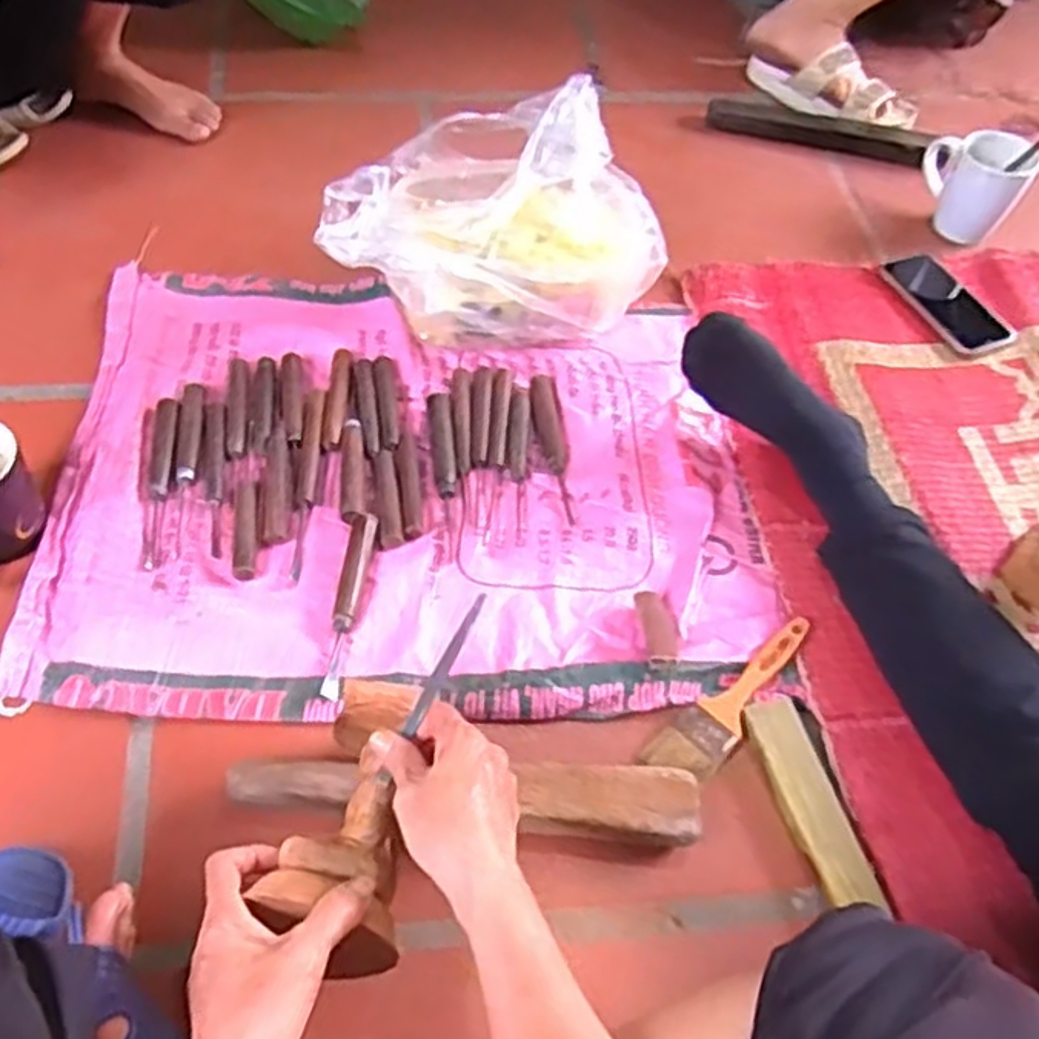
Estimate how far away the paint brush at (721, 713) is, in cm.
74.2
